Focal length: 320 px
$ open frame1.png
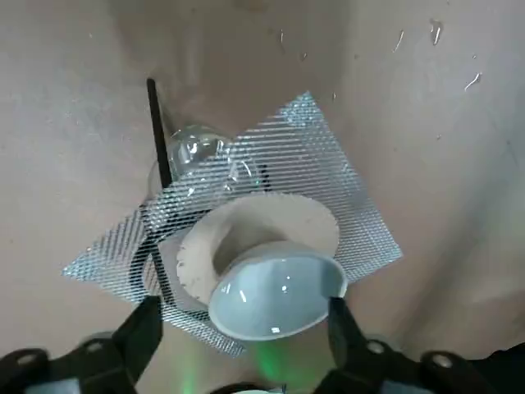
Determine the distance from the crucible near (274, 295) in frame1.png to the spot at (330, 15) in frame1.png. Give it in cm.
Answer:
20 cm.
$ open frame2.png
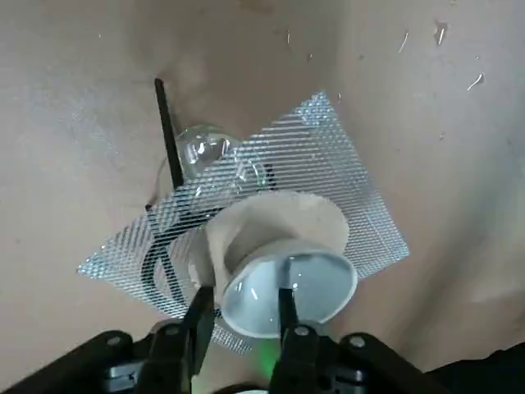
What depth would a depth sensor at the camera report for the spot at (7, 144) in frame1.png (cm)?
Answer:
22 cm.
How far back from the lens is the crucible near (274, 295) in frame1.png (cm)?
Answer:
15 cm.
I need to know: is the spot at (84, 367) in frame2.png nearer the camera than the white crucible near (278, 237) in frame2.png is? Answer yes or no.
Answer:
Yes.
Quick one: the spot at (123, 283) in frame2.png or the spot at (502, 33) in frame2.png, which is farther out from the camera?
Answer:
The spot at (502, 33) in frame2.png.
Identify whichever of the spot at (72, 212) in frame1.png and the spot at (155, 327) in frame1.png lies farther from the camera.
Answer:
The spot at (72, 212) in frame1.png.
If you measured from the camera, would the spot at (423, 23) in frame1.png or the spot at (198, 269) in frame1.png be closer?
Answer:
The spot at (198, 269) in frame1.png.
